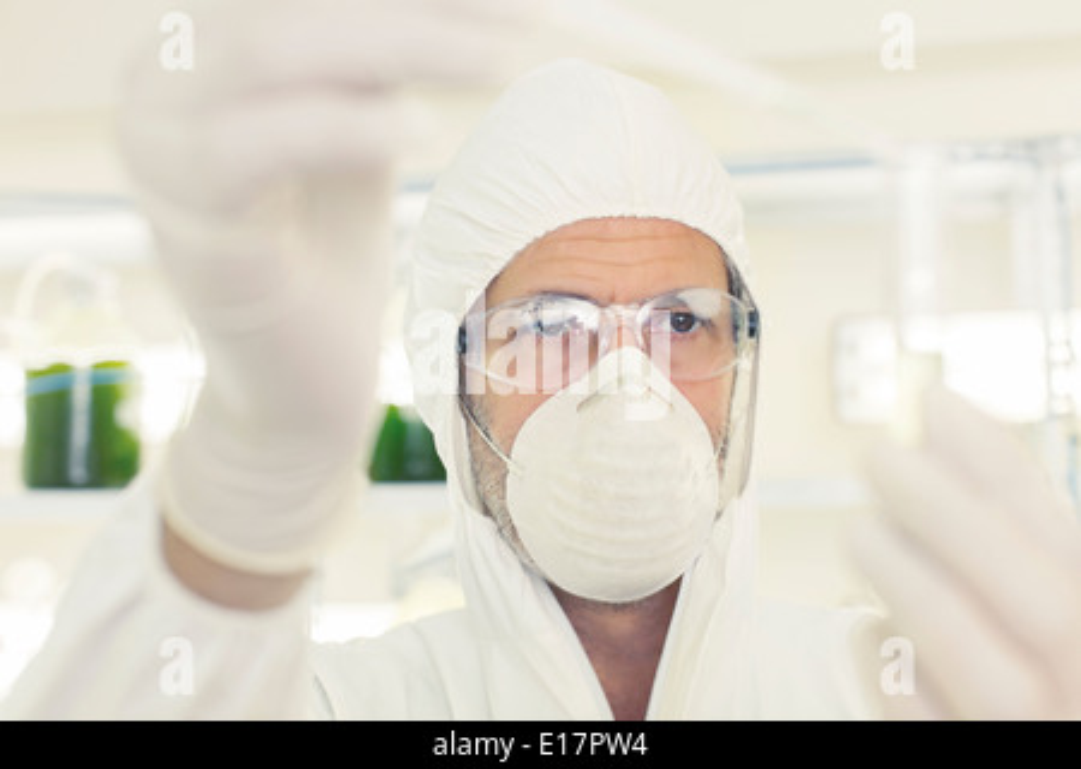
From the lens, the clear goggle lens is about 803 mm away.
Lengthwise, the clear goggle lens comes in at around 159 mm.
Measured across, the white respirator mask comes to 110 mm.
